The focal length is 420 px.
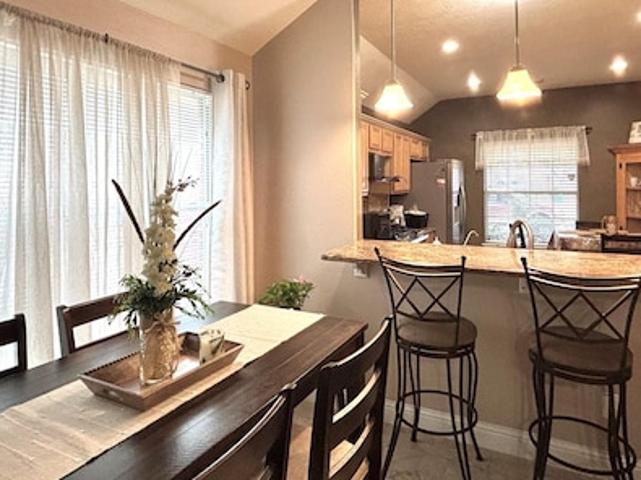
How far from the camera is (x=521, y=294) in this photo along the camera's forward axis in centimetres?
224

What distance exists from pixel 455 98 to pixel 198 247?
4.72 m

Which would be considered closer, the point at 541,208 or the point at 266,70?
the point at 266,70

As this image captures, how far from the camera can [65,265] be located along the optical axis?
2167 millimetres

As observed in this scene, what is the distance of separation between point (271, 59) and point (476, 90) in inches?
142

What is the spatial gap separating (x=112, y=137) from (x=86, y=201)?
1.27ft

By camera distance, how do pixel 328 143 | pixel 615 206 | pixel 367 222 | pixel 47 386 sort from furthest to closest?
1. pixel 615 206
2. pixel 367 222
3. pixel 328 143
4. pixel 47 386

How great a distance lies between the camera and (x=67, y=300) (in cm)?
218

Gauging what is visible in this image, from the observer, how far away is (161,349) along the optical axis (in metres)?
1.39

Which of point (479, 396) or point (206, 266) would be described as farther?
point (206, 266)

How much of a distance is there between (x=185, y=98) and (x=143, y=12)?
58cm

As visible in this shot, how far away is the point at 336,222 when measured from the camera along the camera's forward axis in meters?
2.97

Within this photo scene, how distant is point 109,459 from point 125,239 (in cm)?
159

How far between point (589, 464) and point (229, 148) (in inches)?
110

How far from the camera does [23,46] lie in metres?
1.86

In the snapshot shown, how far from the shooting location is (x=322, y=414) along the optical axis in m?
1.09

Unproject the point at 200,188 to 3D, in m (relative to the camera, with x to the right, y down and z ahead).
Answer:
(-0.86, -0.39, 3.01)

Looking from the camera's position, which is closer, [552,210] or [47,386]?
[47,386]

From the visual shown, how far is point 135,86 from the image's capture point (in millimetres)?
2349

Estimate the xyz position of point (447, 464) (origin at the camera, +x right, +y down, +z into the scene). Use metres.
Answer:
(0.65, 1.12, 2.32)

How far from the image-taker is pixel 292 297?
8.83 feet

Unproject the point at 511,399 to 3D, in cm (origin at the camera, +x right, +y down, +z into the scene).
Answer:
(104, 84, 238)

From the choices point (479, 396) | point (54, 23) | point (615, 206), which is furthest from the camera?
point (615, 206)
